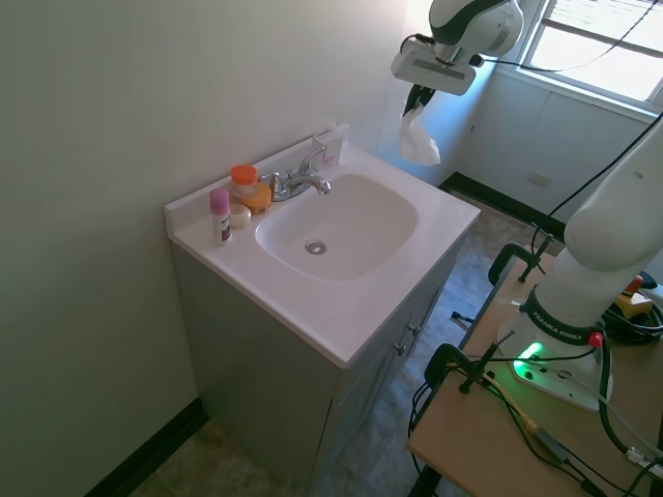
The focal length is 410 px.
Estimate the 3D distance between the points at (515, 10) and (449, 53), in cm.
14.7
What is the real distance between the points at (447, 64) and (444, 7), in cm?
18.6
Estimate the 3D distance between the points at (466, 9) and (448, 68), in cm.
23.4
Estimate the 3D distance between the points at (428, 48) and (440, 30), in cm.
15.5
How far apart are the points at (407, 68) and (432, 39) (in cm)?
7.5
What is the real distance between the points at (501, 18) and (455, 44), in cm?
8.7
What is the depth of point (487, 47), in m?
0.77
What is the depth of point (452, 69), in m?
0.92
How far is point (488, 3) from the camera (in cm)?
66.3
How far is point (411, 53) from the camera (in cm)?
87.2
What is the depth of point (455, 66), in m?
0.91
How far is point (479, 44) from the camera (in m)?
0.76
